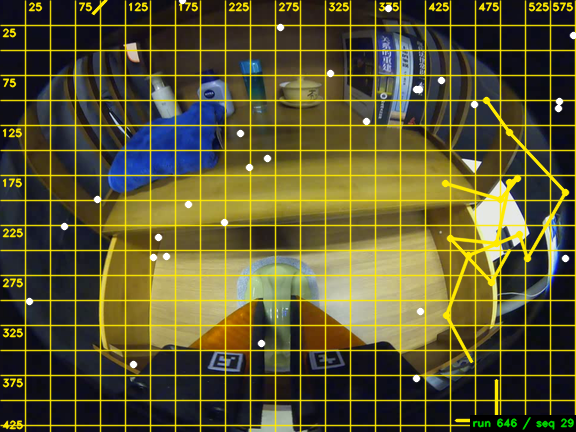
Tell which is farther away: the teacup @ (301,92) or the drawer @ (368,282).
The teacup.
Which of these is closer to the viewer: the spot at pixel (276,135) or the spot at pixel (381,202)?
The spot at pixel (381,202).
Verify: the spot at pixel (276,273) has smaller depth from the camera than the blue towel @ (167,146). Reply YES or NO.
YES.
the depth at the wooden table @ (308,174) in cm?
22.4 centimetres.
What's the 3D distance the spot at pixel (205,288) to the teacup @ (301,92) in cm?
43.4 centimetres.
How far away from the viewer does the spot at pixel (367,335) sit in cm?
20.7 centimetres.
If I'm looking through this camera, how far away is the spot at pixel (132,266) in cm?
22.7 centimetres.
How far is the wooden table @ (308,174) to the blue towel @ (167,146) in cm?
17.7 centimetres.
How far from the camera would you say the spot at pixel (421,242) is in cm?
28.3 centimetres.
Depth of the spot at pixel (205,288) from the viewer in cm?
26.7 centimetres.
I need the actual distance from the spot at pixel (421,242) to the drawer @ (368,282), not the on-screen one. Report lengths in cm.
13.3 centimetres.
